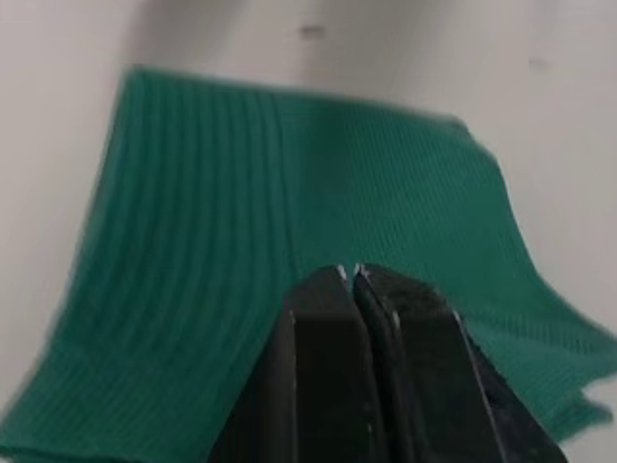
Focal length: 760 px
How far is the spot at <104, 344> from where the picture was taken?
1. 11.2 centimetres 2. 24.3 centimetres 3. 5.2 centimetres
1. 11.2 centimetres

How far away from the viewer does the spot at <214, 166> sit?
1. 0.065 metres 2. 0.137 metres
2. 0.137 metres

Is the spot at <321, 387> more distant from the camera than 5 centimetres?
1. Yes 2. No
1. Yes

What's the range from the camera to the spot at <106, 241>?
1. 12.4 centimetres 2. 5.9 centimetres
1. 12.4 centimetres

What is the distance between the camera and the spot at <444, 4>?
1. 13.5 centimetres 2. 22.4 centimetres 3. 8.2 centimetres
2. 22.4 centimetres

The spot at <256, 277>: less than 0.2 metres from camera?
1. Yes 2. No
1. Yes

